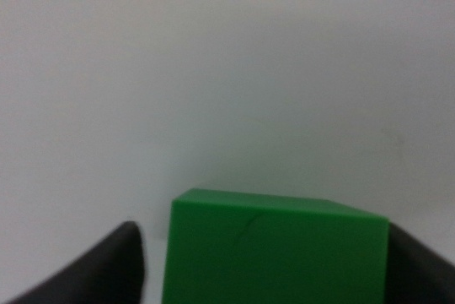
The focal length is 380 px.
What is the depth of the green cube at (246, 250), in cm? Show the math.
True span: about 5.4 cm
Opposite edges: (168, 245), (385, 261)
Span in pixels = sqrt((385 - 168)^2 + (261 - 245)^2) = 218 px
Depth = focal length * true span / span in pixels = 380 * 5.4 / 218 = 9.4 cm
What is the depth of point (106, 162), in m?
0.131
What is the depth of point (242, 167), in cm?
13.4
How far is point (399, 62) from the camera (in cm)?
13.7
